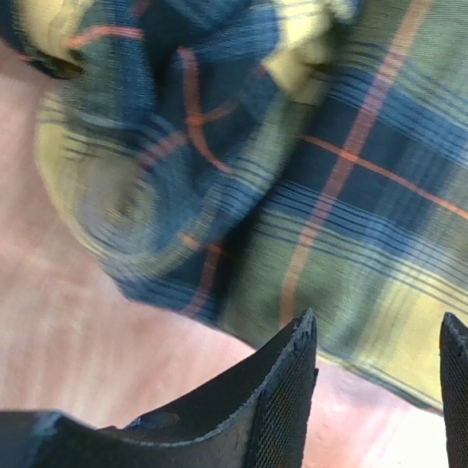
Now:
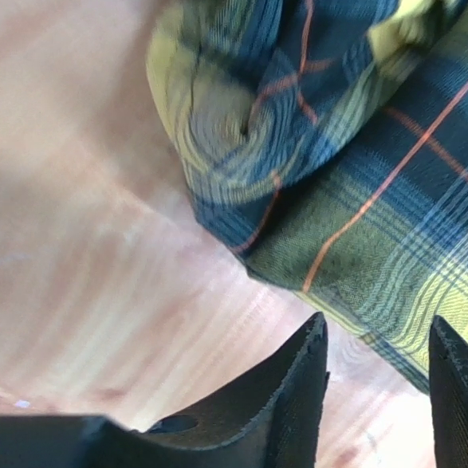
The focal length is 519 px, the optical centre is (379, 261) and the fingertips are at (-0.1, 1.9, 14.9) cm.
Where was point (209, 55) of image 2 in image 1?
[96, 135]
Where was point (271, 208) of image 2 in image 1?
[215, 265]
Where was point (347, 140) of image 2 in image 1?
[269, 179]
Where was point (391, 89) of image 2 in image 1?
[311, 116]
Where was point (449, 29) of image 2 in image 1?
[347, 40]
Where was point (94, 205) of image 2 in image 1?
[32, 303]
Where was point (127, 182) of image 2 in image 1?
[60, 272]
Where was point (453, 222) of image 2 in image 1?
[403, 231]
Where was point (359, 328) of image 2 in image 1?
[339, 360]
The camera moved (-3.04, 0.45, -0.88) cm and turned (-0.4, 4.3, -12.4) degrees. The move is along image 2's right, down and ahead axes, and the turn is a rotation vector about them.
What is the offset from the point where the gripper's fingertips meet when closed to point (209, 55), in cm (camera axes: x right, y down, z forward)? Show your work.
In image 1: (96, 135)
Lens distortion: small
Corrected for the turn = (96, 135) rotated by (0.4, -4.3, 12.4) degrees = (79, 61)
Parallax in x = 79 - 209 = -130 px
Pixels from centre = 79 - 379 = -300 px
Depth = (focal length * move right - pixels from centre * move ahead) / parallax = (519 * (-3.04) - (-300) * (-0.88)) / (-130) = (-1577.76 - 264) / (-130) = -1841.76 / (-130) = 14.2 cm
Right of the camera = (x - centre x) * depth / focal length = (209 - 379) * 14.2 / 519 = -4.7 cm
Down from the camera = (y - centre y) * depth / focal length = (55 - 261) * 14.2 / 519 = -5.6 cm
From the fingertips = (right, down, depth) - fingertips = (-4.7, -5.6, 14.2) - (-0.1, 1.9, 14.9) = (-4.6, -7.5, -0.7) cm
Between the fingers? no
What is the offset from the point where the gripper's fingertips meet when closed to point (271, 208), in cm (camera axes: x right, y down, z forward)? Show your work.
In image 1: (215, 265)
Lens distortion: small
Corrected for the turn = (215, 265) rotated by (0.4, -4.3, 12.4) degrees = (175, 221)
Parallax in x = 175 - 271 = -96 px
Pixels from centre = 175 - 379 = -204 px
Depth = (focal length * move right - pixels from centre * move ahead) / parallax = (519 * (-3.04) - (-204) * (-0.88)) / (-96) = (-1577.76 - 179.52) / (-96) = -1757.28 / (-96) = 18.3 cm
Right of the camera = (x - centre x) * depth / focal length = (271 - 379) * 18.3 / 519 = -3.8 cm
Down from the camera = (y - centre y) * depth / focal length = (208 - 261) * 18.3 / 519 = -1.9 cm
From the fingertips = (right, down, depth) - fingertips = (-3.8, -1.9, 18.3) - (-0.1, 1.9, 14.9) = (-3.7, -3.8, 3.4) cm
Between the fingers? no
